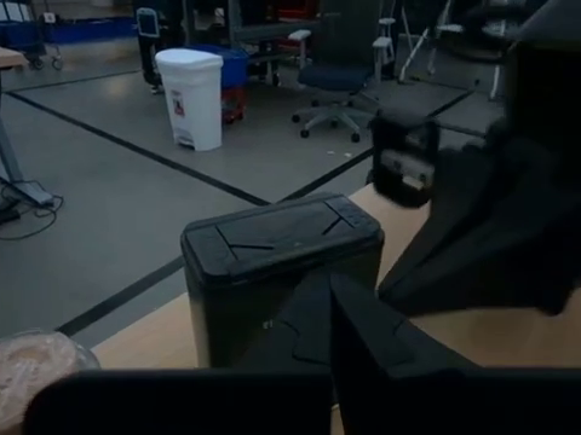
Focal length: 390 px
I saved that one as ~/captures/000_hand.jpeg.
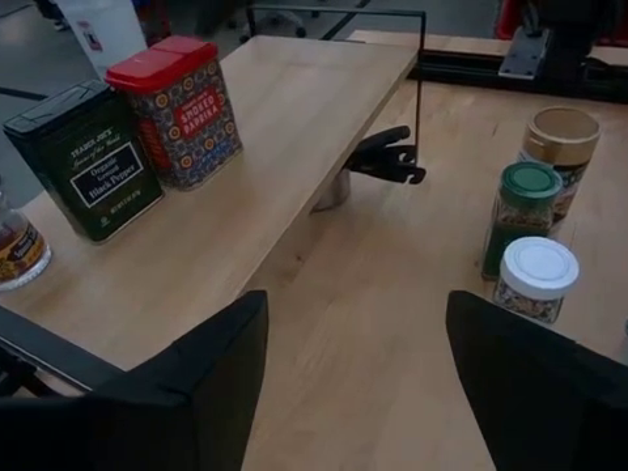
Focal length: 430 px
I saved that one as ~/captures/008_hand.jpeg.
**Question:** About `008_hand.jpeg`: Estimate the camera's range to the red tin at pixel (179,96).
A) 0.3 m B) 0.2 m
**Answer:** A

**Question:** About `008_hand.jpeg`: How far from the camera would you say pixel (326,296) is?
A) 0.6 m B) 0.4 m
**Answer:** B

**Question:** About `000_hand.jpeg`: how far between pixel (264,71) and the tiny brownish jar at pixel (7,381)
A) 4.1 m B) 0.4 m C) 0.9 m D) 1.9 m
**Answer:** A

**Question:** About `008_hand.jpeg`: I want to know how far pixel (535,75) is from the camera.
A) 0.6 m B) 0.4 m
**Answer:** A

